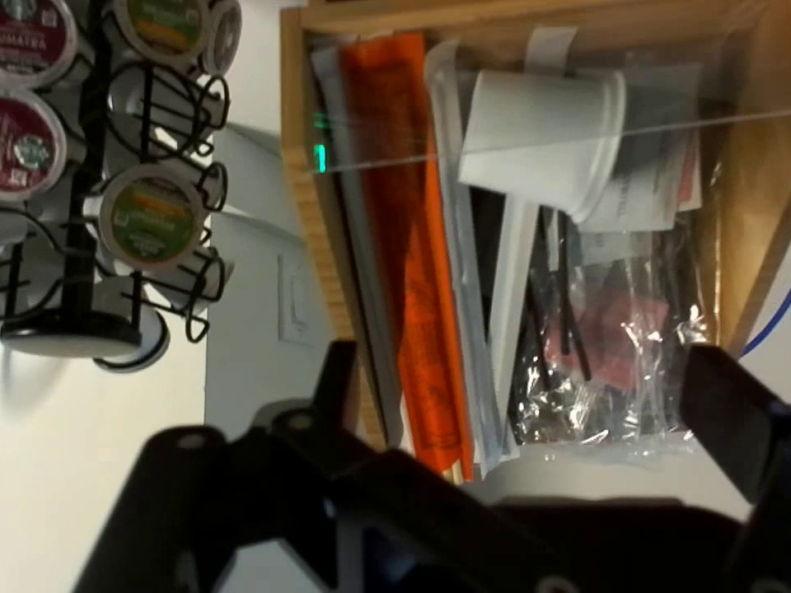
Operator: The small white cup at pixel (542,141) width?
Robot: Approx. 4.5 centimetres
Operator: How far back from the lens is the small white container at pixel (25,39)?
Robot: Approx. 28.4 centimetres
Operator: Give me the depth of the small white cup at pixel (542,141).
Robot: Approx. 18.3 centimetres
